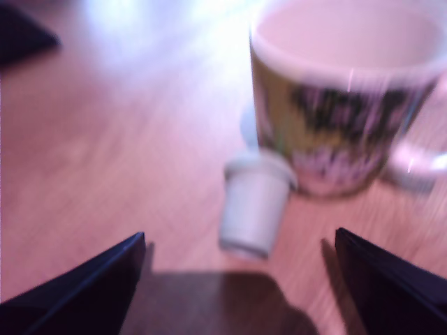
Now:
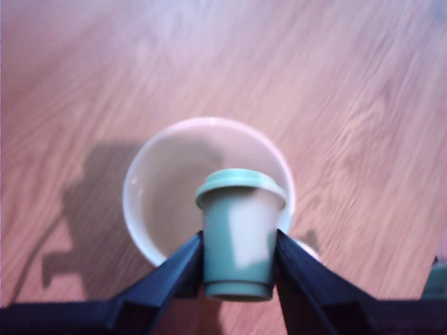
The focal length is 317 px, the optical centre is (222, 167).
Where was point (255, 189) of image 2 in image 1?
moved
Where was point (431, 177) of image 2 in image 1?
out of view
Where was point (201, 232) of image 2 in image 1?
on the gripper
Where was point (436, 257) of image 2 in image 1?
out of view
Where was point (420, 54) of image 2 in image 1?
out of view
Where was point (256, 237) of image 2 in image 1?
moved
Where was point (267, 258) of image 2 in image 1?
moved
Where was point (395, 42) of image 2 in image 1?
out of view
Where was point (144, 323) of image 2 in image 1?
on the gripper
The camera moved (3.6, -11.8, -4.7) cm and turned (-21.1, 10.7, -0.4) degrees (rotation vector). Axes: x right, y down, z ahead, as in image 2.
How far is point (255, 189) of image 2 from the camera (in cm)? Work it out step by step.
Match in image 1: it moved, so can't triangulate
Depth ≈ 10.9 cm
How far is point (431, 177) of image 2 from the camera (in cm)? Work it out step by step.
Match in image 1: out of view, so can't triangulate
Depth ≈ 25.6 cm
